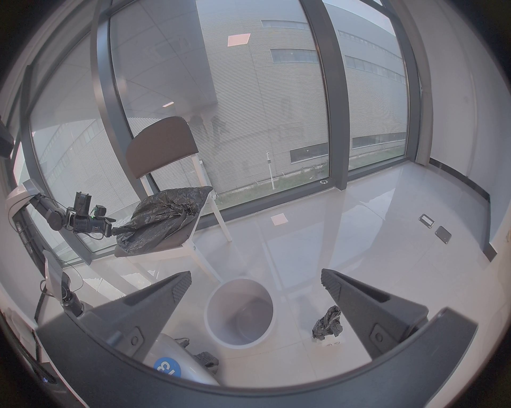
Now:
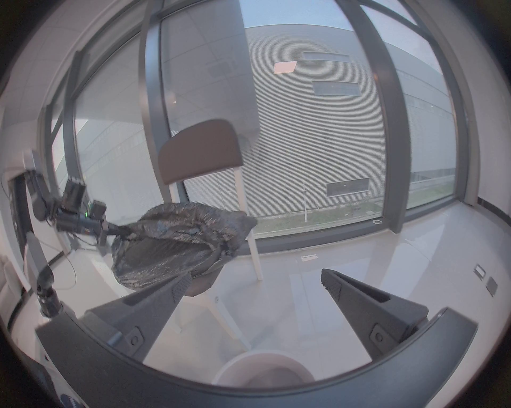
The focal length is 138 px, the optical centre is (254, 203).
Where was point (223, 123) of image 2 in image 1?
[178, 119]
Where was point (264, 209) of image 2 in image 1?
[224, 183]
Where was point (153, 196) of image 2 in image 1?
[125, 191]
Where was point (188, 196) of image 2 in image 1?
[156, 182]
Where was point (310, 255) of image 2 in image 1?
[268, 215]
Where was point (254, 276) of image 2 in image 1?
[226, 239]
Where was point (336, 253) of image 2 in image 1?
[289, 211]
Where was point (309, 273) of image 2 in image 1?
[268, 229]
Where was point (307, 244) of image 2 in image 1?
[265, 207]
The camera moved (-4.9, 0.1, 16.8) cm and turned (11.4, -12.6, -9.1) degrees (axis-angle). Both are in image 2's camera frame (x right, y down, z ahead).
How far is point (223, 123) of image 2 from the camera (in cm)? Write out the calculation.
In image 1: (178, 119)
Lens distortion: too large to triangulate
Estimated depth ~ 44.9 cm
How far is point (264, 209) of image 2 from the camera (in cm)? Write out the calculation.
In image 1: (224, 183)
Lens distortion: small
Corrected for the turn = (224, 183) rotated by (-11.4, 12.6, 9.1) degrees = (256, 209)
Shift in x = 256 - 264 = -8 px, too small to triangulate
Estimated depth ~ 89.4 cm
